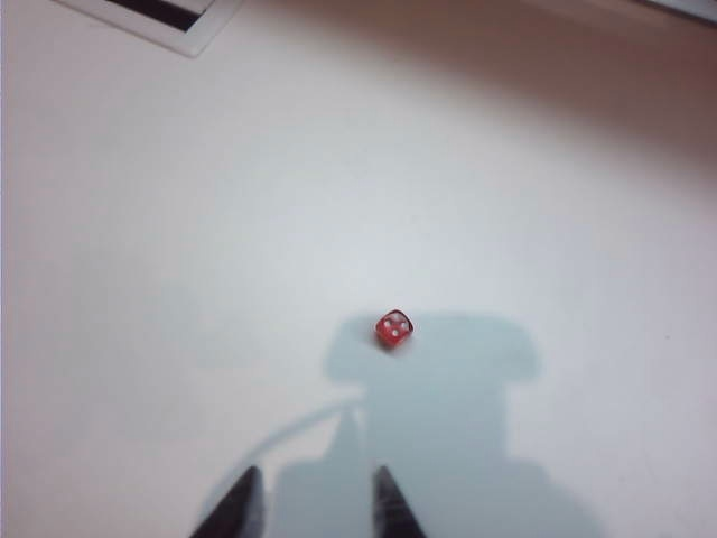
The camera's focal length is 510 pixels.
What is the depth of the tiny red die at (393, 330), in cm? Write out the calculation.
Real size: about 1.4 cm
Edges: (381, 318), (404, 341)
Size in the image = sqrt((404 - 381)^2 + (341 - 318)^2) = 33 px
Distance from the camera = focal length * real size / size in the image = 510 * 1.4 / 33 = 21.6 cm
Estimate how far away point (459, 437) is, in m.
0.204
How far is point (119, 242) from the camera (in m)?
0.237
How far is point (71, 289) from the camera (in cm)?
22.7
